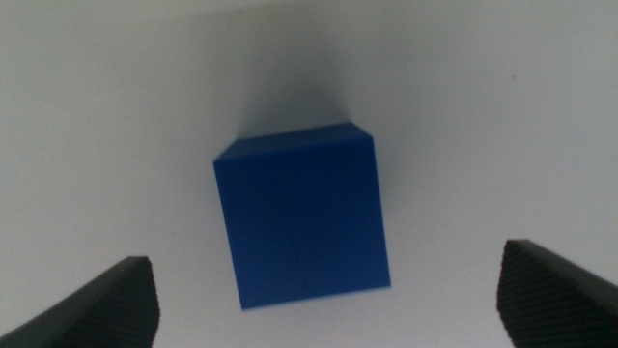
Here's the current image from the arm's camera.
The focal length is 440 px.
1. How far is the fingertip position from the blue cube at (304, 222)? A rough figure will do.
It measures 24 mm.
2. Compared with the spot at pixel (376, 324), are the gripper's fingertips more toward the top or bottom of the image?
The gripper's fingertips are nearer the top of the image than the spot at pixel (376, 324).
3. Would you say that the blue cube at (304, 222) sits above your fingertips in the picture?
Yes.
